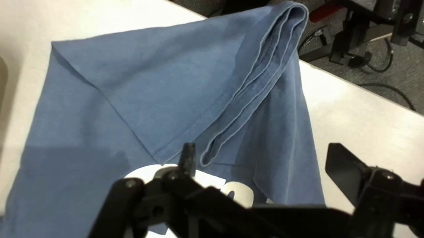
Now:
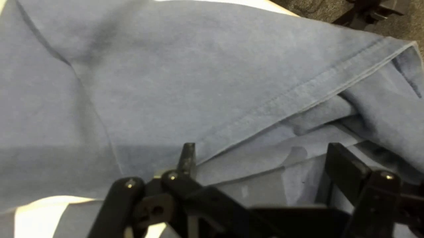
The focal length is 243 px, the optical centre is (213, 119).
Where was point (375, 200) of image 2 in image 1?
on the gripper
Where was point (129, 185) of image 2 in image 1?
on the gripper
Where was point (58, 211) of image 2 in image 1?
hidden
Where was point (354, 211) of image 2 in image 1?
on the gripper
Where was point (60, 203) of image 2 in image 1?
hidden
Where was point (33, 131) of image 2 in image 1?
[136, 148]
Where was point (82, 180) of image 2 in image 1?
hidden
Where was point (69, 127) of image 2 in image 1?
[159, 144]
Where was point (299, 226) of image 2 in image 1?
on the gripper
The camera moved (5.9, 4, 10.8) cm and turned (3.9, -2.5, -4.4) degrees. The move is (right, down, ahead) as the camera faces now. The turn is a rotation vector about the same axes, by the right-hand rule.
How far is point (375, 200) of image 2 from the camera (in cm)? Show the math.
Match in image 1: it moves with the camera, so can't triangulate
Depth ≈ 9.0 cm
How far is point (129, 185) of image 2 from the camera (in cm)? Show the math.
Match in image 1: it moves with the camera, so can't triangulate
Depth ≈ 10.5 cm
